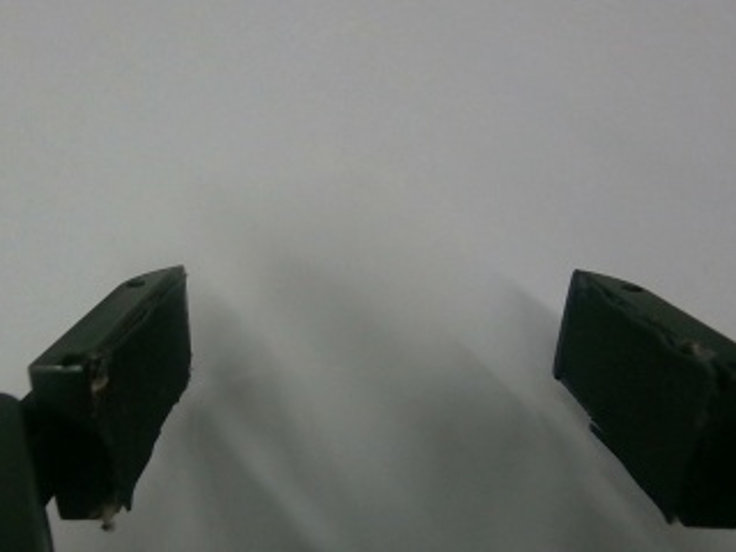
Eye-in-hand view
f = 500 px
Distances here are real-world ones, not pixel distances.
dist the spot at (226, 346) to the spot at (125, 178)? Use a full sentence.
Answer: distance from the spot at (226, 346) to the spot at (125, 178) is roughly 0.062 m
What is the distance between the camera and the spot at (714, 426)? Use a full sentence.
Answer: The range from the camera to the spot at (714, 426) is 0.070 m.
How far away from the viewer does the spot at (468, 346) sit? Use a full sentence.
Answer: The spot at (468, 346) sits 0.134 m from the camera.
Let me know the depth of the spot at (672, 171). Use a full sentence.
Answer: Relative to the camera, the spot at (672, 171) sits at a depth of 0.177 m.
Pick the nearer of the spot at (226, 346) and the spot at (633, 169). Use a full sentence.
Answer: Weighing the spot at (226, 346) against the spot at (633, 169) for camera distance, the nearer is the spot at (226, 346).
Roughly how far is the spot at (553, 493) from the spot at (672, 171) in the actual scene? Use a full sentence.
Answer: The vector from the spot at (553, 493) to the spot at (672, 171) has a length of 0.120 m.
